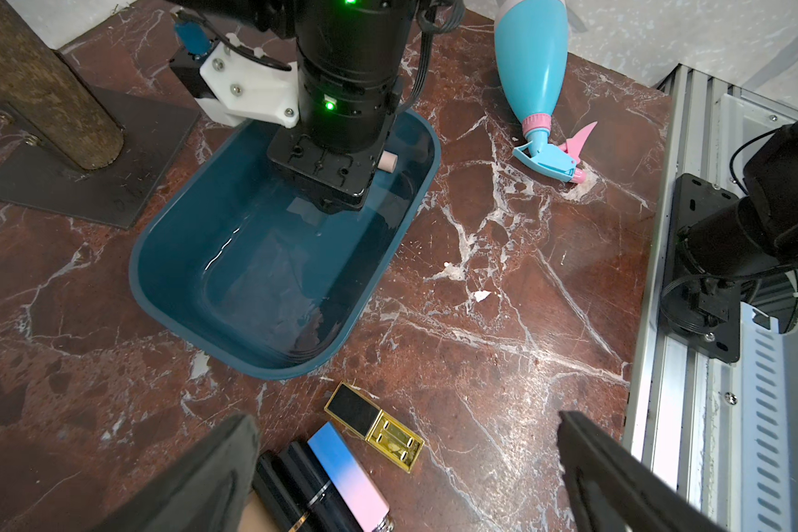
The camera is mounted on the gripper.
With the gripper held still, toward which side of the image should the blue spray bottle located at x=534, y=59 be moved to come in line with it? Left.
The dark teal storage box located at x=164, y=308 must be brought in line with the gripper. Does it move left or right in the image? Right.
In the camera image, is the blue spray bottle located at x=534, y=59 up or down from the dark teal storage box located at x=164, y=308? Up.
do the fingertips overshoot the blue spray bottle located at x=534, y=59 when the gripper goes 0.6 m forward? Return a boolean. True
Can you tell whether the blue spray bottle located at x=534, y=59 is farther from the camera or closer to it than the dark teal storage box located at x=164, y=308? Farther.
